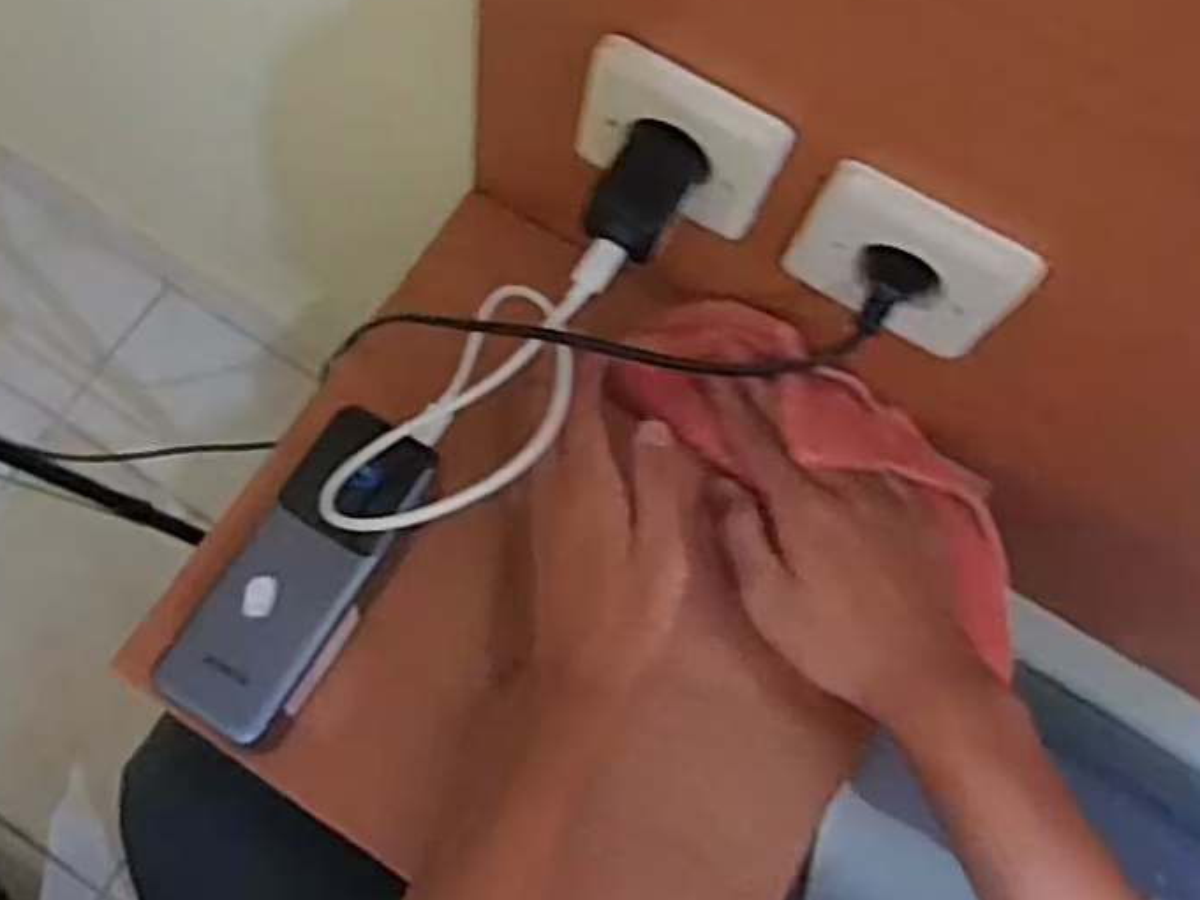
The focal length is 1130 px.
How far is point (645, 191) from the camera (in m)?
0.436
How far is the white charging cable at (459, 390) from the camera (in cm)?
46.3
